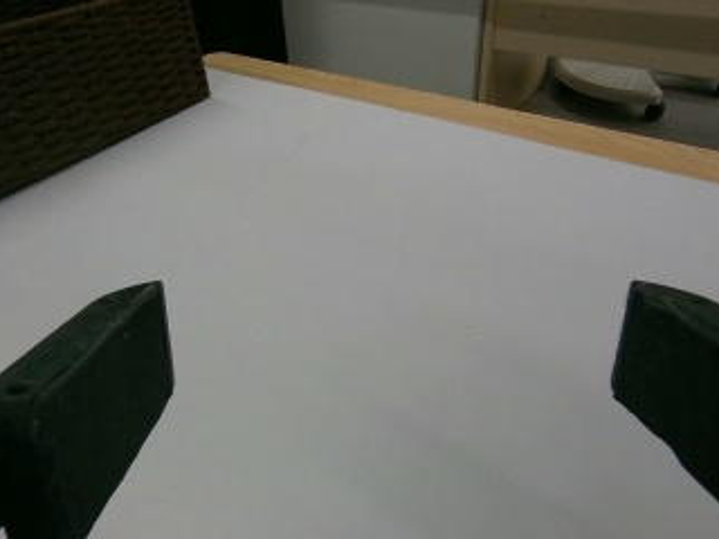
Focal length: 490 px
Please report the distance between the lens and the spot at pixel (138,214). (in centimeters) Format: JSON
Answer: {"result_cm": 38.2}
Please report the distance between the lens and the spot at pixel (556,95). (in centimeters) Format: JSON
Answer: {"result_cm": 185.3}
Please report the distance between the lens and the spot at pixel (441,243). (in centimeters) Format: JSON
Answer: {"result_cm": 33.0}
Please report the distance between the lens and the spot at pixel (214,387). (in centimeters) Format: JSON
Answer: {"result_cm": 25.5}
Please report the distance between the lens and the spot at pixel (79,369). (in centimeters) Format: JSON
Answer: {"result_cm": 6.4}
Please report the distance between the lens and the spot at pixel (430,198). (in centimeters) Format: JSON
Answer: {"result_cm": 37.1}
